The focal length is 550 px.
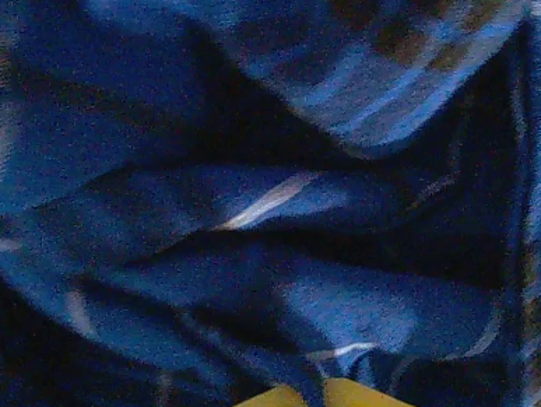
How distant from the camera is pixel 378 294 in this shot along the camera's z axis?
0.116 meters

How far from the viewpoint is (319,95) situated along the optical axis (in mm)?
100

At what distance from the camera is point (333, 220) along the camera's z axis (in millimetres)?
119

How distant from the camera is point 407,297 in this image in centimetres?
11.6

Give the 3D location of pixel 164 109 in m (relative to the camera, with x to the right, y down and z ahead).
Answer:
(-0.022, -0.019, 0.114)

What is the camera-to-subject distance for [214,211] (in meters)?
0.115

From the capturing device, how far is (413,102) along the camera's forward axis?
0.100 meters

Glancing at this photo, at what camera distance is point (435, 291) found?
116 millimetres

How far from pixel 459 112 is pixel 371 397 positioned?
0.067 metres

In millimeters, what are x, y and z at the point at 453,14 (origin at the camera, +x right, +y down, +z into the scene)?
(32, -33, 91)

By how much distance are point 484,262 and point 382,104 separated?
0.048m

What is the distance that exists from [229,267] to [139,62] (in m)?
0.047

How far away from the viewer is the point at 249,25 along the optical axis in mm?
101

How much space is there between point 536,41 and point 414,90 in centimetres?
2.6

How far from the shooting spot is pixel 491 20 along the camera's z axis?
3.62 inches

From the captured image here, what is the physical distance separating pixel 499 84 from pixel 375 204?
3.7cm

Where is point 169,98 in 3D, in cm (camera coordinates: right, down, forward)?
(-2.1, -2.2, 11.4)
